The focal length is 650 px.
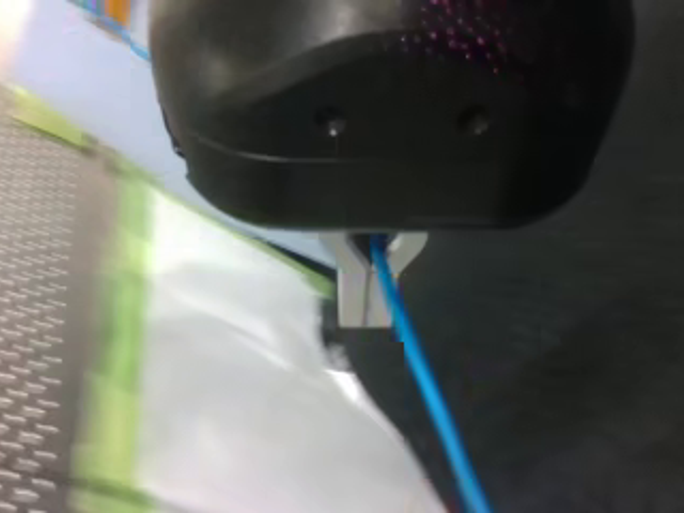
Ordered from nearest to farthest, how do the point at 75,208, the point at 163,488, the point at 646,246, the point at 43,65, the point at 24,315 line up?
1. the point at 163,488
2. the point at 24,315
3. the point at 75,208
4. the point at 646,246
5. the point at 43,65

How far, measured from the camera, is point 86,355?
1.535 feet

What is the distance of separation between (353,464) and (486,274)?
25.4 cm

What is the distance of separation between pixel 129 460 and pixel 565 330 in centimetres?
45.3

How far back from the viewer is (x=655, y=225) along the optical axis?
2.118 ft

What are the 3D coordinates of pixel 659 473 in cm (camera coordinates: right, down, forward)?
(27.9, 19.1, 57.9)

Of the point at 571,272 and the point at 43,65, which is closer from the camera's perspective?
the point at 571,272

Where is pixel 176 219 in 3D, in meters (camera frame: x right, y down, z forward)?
(-0.190, -0.043, 0.742)

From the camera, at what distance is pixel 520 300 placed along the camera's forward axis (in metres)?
0.705

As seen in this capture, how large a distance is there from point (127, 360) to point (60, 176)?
234 millimetres

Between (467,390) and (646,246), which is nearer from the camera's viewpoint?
(646,246)

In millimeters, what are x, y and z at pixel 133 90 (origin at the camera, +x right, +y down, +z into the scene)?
(-295, -234, 919)

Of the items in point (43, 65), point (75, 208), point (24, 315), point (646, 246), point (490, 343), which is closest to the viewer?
point (24, 315)

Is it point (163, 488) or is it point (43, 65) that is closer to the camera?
point (163, 488)

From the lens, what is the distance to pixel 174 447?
465mm

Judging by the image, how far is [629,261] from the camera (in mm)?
655

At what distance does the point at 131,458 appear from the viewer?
425mm

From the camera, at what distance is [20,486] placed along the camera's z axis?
1.163 feet

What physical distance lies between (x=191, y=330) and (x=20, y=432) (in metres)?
0.229

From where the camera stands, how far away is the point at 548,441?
26.04 inches

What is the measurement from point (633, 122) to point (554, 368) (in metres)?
0.260

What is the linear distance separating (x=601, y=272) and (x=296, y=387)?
334 millimetres

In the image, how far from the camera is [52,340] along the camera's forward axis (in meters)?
0.456
